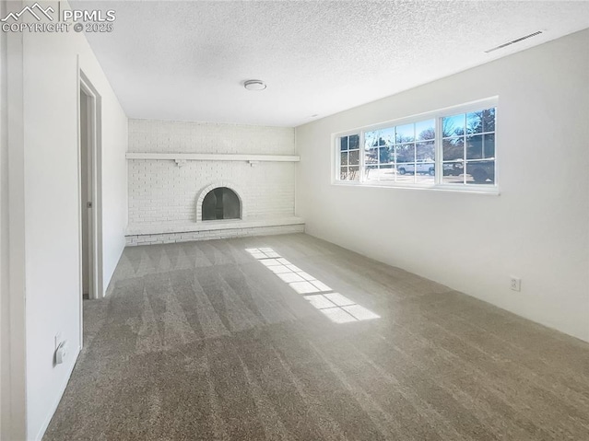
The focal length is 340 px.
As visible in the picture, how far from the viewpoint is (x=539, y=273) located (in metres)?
2.83

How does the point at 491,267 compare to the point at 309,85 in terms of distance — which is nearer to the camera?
the point at 491,267

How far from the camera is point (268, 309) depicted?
3.13 metres

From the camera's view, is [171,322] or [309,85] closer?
[171,322]

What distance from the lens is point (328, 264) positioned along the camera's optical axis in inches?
185

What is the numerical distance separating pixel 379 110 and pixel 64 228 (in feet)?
13.1

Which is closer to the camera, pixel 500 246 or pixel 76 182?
pixel 76 182

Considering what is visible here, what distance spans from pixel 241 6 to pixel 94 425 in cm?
251

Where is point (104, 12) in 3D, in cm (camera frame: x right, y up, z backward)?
(-125, 137, -223)

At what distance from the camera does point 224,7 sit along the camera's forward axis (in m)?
2.17

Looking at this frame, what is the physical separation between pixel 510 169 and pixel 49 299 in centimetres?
354

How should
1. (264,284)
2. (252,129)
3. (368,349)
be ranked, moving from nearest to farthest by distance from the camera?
(368,349), (264,284), (252,129)

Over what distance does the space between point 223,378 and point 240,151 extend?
5515 millimetres

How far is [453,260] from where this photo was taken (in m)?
3.64

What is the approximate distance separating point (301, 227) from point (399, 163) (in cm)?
305

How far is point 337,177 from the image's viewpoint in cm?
597

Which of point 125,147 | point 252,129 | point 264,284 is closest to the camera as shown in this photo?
point 264,284

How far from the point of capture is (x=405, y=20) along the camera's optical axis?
2.33 m

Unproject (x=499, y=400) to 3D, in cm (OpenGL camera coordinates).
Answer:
(112, -99, -185)

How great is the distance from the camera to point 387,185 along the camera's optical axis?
4.71 meters

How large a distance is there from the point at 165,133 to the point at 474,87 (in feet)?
17.2

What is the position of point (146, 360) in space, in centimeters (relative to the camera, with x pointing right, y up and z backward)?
(-98, -93, -225)

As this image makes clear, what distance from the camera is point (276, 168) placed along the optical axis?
729cm
